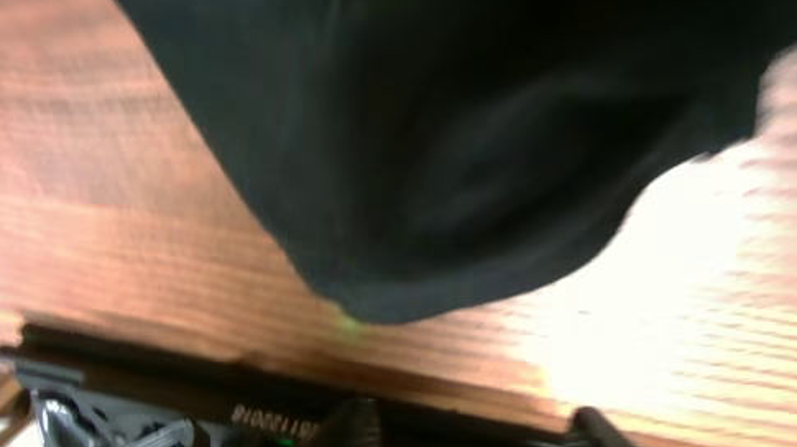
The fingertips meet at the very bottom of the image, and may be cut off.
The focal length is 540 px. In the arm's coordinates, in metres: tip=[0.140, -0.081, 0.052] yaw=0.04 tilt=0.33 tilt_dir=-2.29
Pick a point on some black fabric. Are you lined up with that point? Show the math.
Black fabric: at (446, 91)
Where the gripper would land: (521, 242)
Gap right in the image ~ -0.021 m
Gap up in the image ~ 0.036 m
Image right, in the arm's axes = (cos(yaw), sin(yaw)) = (cos(0.04), sin(0.04)) = (0.999, 0.040)
Image up, in the arm's axes = (-sin(yaw), cos(yaw)) = (-0.040, 0.999)
Move = gap right * image right + gap up * image up = -0.021 * (0.999, 0.040) + 0.036 * (-0.040, 0.999) = (-0.022, 0.035) m
New position = tip + move = (0.140, -0.081) + (-0.022, 0.035) = (0.118, -0.046) m
Length of the move = sqrt((-0.022)**2 + 0.035**2) = 0.041 m
Lined up (within 0.02 m)? 0.041 >= 0.02, so no
